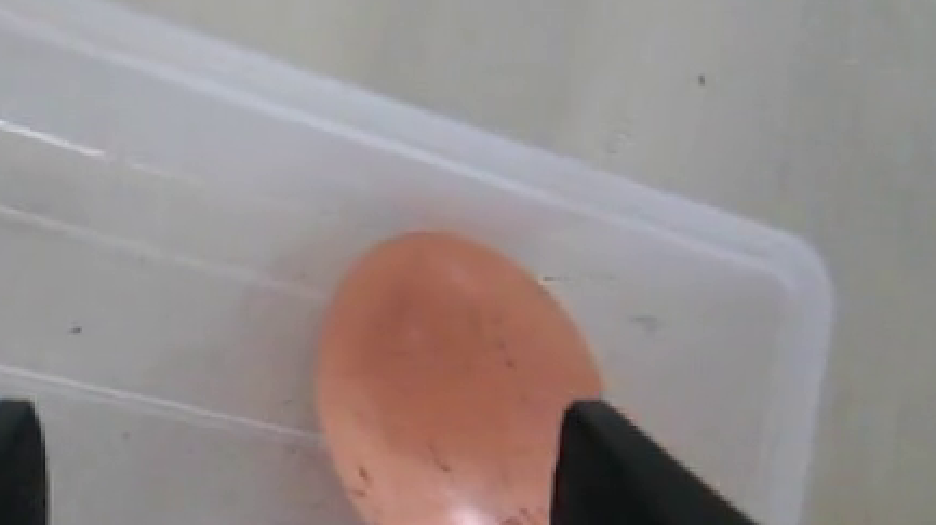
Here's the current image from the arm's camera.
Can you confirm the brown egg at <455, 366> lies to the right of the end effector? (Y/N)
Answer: Y
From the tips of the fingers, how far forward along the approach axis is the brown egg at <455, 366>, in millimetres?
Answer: The brown egg at <455, 366> is 36 millimetres ahead.
